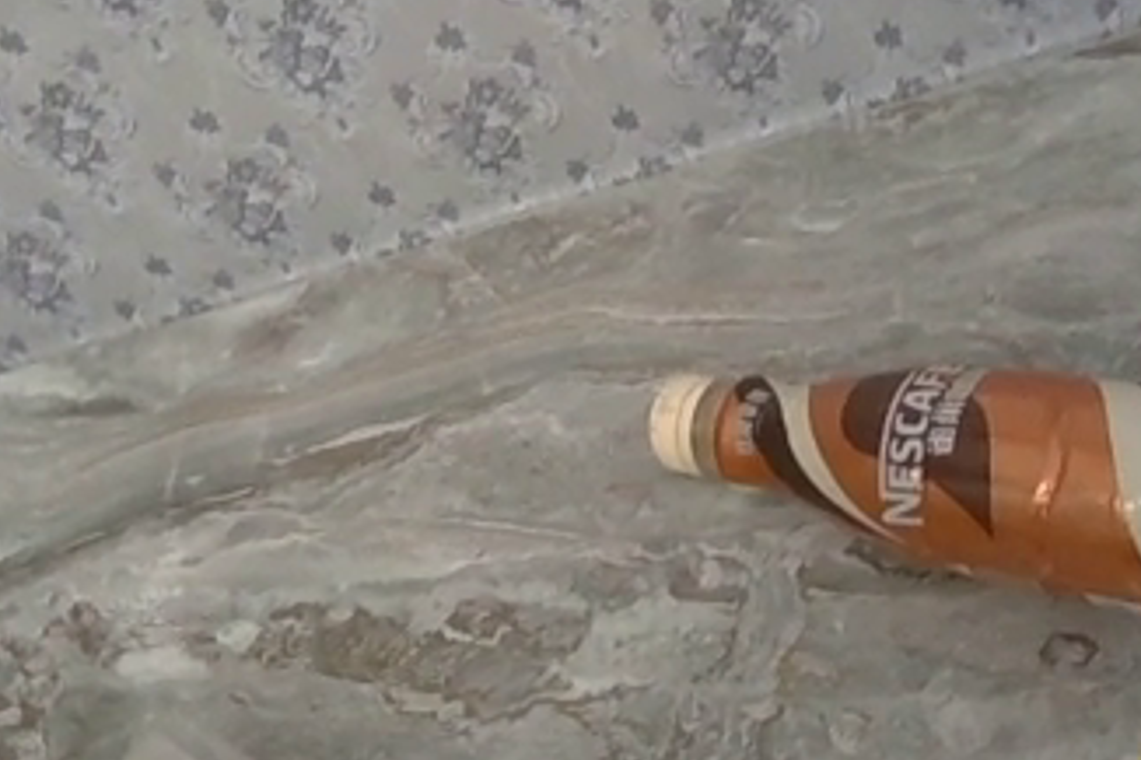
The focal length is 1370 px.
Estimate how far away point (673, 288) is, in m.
0.531
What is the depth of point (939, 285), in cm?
48.1
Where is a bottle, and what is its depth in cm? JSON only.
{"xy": [1062, 481], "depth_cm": 33.5}
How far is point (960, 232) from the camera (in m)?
0.496
